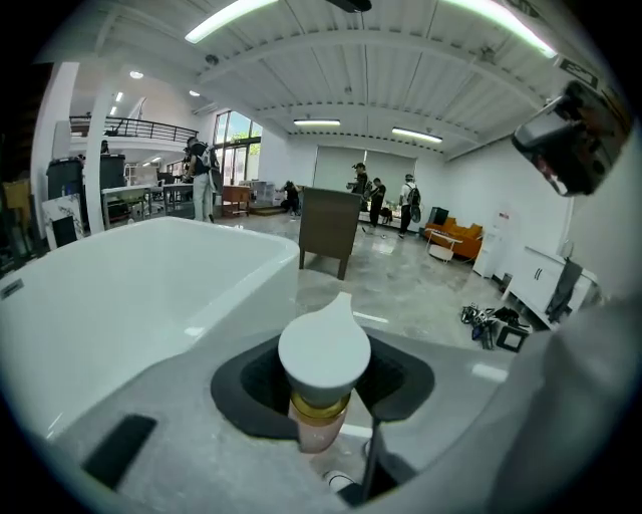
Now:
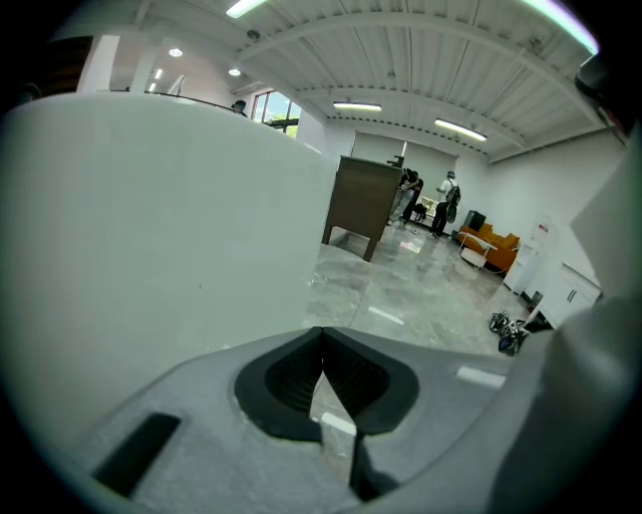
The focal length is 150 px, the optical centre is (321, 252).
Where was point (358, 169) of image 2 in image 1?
[322, 198]
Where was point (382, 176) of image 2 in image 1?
[344, 202]
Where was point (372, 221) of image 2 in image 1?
[340, 244]
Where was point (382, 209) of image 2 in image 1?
[348, 232]
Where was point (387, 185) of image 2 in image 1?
[350, 210]
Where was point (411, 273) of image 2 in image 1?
[383, 283]
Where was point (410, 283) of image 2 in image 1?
[383, 294]
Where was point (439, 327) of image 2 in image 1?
[412, 331]
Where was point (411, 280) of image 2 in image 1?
[383, 290]
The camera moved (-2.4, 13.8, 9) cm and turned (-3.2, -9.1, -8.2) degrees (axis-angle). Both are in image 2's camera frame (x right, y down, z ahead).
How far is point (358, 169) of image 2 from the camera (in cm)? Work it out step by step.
In image 1: (322, 198)
Lens distortion: too large to triangulate
Depth by eye ≈ 102.6 cm
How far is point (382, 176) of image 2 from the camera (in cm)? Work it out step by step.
In image 1: (344, 202)
Lens distortion: too large to triangulate
Depth by eye ≈ 96.6 cm
